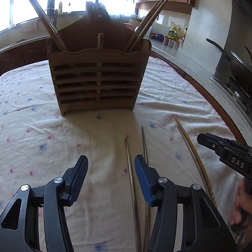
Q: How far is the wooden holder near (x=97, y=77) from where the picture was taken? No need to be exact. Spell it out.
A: sixteen centimetres
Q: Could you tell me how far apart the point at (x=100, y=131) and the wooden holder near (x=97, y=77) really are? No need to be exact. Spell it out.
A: nine centimetres
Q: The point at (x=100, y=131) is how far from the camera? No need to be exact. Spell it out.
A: nineteen centimetres
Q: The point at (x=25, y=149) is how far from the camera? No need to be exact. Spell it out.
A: thirteen centimetres
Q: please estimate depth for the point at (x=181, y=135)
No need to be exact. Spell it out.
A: twenty-two centimetres
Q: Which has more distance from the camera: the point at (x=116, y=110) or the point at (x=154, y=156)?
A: the point at (x=116, y=110)
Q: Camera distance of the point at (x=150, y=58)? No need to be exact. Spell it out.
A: fifty-two centimetres
